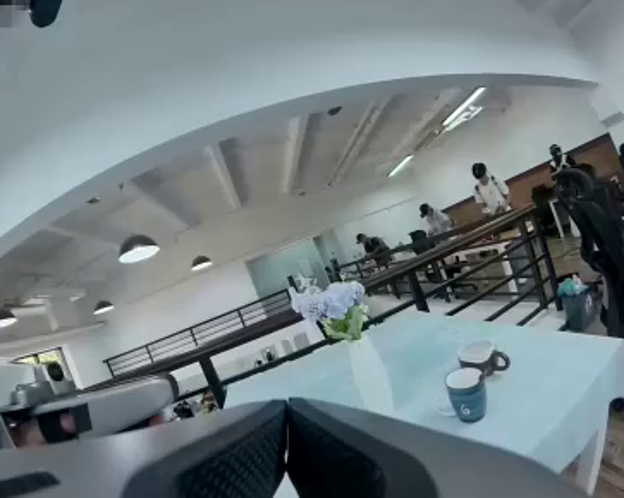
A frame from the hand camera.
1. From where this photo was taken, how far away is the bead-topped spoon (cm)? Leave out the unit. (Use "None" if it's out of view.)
None
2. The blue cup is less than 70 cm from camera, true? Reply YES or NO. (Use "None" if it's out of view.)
YES.
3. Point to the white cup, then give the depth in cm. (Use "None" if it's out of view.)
(480, 359), 54 cm
